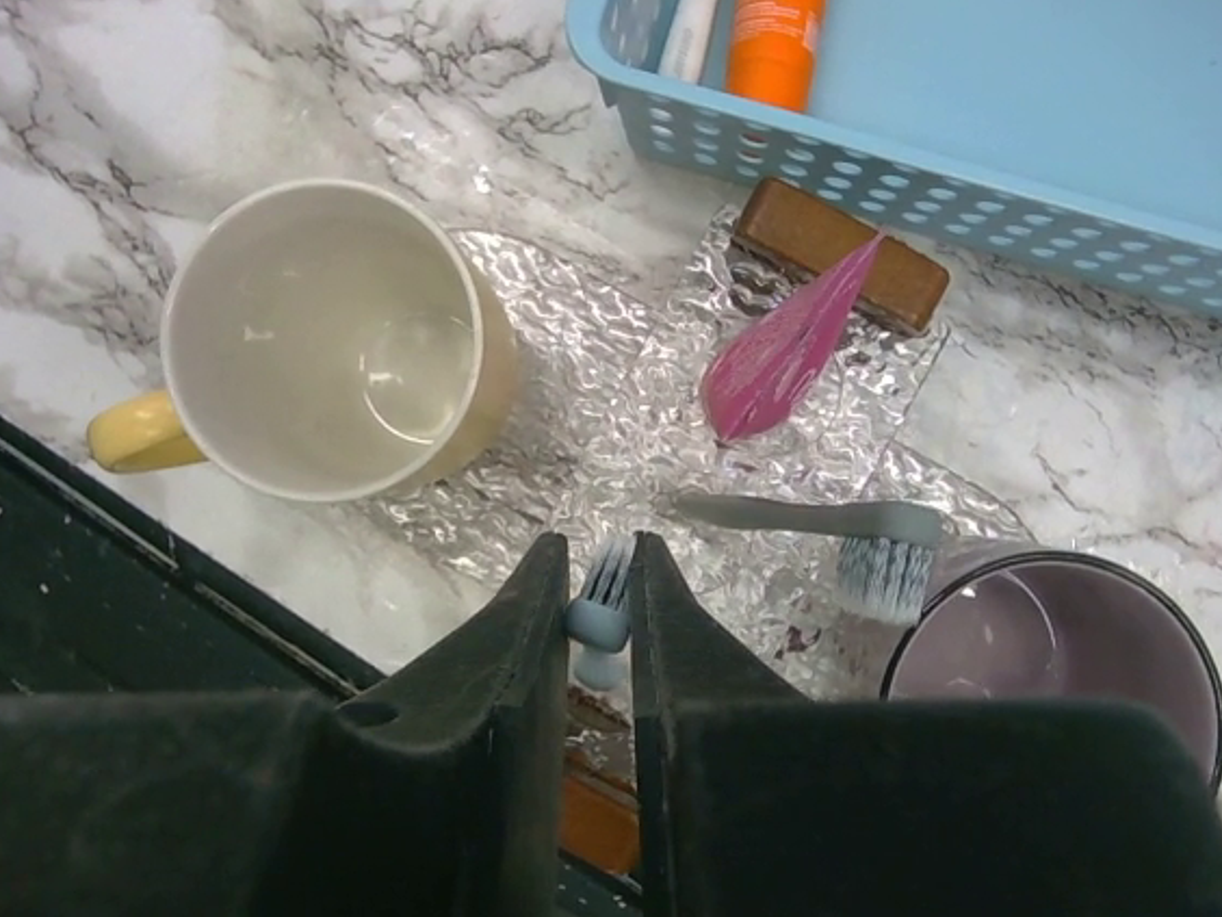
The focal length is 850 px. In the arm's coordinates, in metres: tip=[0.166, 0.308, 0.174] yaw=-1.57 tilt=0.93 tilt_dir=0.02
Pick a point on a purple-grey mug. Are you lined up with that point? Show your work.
Purple-grey mug: at (1021, 623)
Going straight down, the gripper lands at: (608, 557)
Gap right in the image ~ 0.131 m
Gap up in the image ~ -0.036 m
Image right, in the arm's axes = (cos(yaw), sin(yaw)) = (cos(-1.57), sin(-1.57)) = (0.001, -1.000)
Image up, in the arm's axes = (-sin(yaw), cos(yaw)) = (1.000, 0.001)
Move = gap right * image right + gap up * image up = 0.131 * (0.001, -1.000) + (-0.036) * (1.000, 0.001) = (-0.036, -0.131) m
Goal = tip + move = (0.166, 0.308) + (-0.036, -0.131) = (0.130, 0.177) m
Length of the move = sqrt((-0.036)**2 + (-0.131)**2) = 0.136 m
Lined up (within 0.02 m)? 0.136 >= 0.02, so no
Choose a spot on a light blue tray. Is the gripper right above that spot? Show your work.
Light blue tray: at (1090, 102)
Going straight down, the gripper lands at: (608, 557)
Gap right in the image ~ 0.164 m
Gap up in the image ~ 0.150 m
Image right, in the arm's axes = (cos(yaw), sin(yaw)) = (cos(-1.57), sin(-1.57)) = (0.001, -1.000)
Image up, in the arm's axes = (-sin(yaw), cos(yaw)) = (1.000, 0.001)
Move = gap right * image right + gap up * image up = 0.164 * (0.001, -1.000) + 0.150 * (1.000, 0.001) = (0.150, -0.164) m
Goal = tip + move = (0.166, 0.308) + (0.150, -0.164) = (0.316, 0.144) m
Length of the move = sqrt(0.150**2 + (-0.164)**2) = 0.222 m
Lined up (within 0.02 m)? 0.222 >= 0.02, so no
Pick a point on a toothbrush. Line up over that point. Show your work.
Toothbrush: at (891, 538)
Going straight down, the gripper lands at: (608, 557)
Gap right in the image ~ 0.041 m
Gap up in the image ~ 0.004 m
Image right, in the arm's axes = (cos(yaw), sin(yaw)) = (cos(-1.57), sin(-1.57)) = (0.001, -1.000)
Image up, in the arm's axes = (-sin(yaw), cos(yaw)) = (1.000, 0.001)
Move = gap right * image right + gap up * image up = 0.041 * (0.001, -1.000) + 0.004 * (1.000, 0.001) = (0.004, -0.041) m
Goal = tip + move = (0.166, 0.308) + (0.004, -0.041) = (0.170, 0.267) m
Length of the move = sqrt(0.004**2 + (-0.041)**2) = 0.041 m
Already lined up (within 0.02 m)? 0.041 >= 0.02, so no
